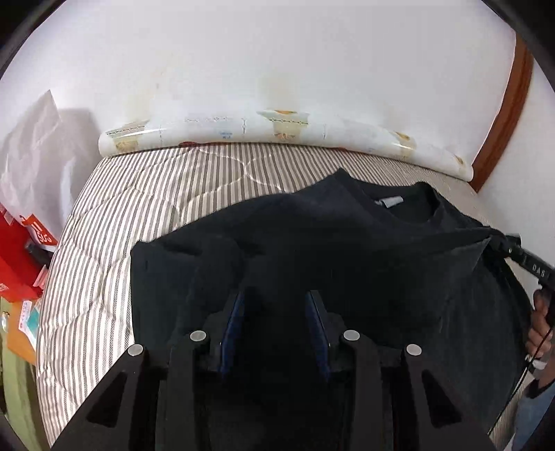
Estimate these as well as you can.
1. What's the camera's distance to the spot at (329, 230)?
The depth is 18.9 cm.
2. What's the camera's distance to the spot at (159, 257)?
The depth is 13.9 cm.
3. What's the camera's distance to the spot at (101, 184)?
The depth is 22.3 cm.
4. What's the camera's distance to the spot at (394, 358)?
The depth is 6.6 cm.
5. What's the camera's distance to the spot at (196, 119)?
The depth is 26.5 cm.
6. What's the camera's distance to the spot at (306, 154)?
The depth is 31.2 cm.
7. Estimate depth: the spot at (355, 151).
I'd say 33.9 cm.
